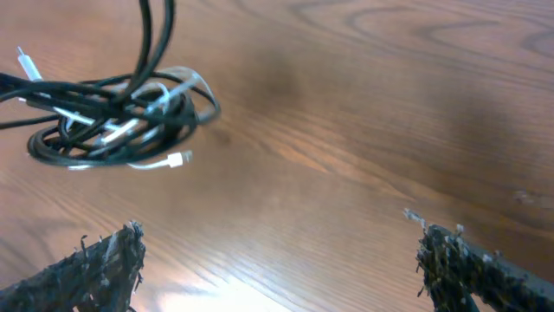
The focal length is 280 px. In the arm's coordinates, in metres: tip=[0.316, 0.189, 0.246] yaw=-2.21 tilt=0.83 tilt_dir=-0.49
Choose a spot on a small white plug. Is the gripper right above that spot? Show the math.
Small white plug: pixel (180, 159)
Going straight down, the gripper lands at: (309, 266)
Offset right in the image ≈ -0.177 m
Offset up in the image ≈ 0.140 m
Image right, in the arm's axes = (cos(yaw), sin(yaw)) = (cos(-2.21), sin(-2.21)) = (-0.597, -0.803)
Image up, in the arm's axes = (-sin(yaw), cos(yaw)) = (0.803, -0.597)
Move = offset right · image right + offset up · image up = -0.177 · (-0.597, -0.803) + 0.140 · (0.803, -0.597) = (0.218, 0.059) m
Goal = tip + move = (0.316, 0.189) + (0.218, 0.059) = (0.534, 0.248) m
Length of the move = √(0.218² + 0.059²) = 0.226 m
Lined up (within 0.02 m)? 0.226 ≥ 0.02, so no
